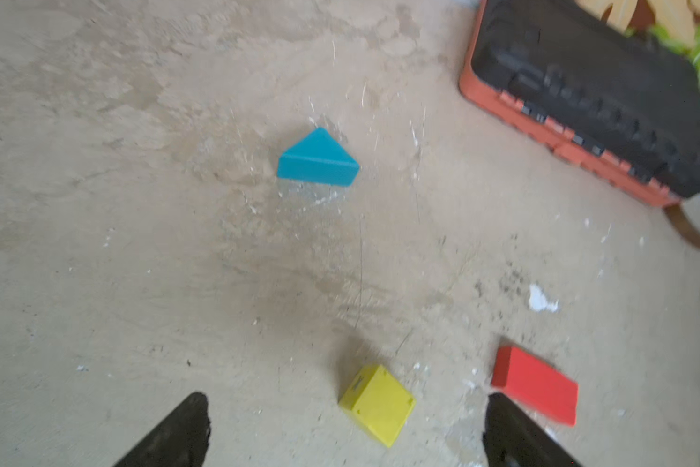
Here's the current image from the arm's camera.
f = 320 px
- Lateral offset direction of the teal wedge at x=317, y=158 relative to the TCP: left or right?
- left
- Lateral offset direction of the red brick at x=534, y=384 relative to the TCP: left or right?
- right
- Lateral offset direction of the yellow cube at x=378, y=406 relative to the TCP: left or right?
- right
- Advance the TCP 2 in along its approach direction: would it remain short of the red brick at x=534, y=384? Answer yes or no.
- yes
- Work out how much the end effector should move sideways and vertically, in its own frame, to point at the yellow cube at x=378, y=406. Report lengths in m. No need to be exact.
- 0.02 m to the right, 0.07 m down
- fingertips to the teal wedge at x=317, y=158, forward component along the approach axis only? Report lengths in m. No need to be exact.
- 0.16 m
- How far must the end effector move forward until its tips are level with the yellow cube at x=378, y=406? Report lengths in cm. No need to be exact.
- 6 cm
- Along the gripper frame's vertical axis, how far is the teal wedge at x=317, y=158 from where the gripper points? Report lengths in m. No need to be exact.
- 0.03 m up
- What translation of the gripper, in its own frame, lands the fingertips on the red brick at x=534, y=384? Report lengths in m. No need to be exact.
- 0.14 m to the right, 0.10 m down, 0.09 m forward
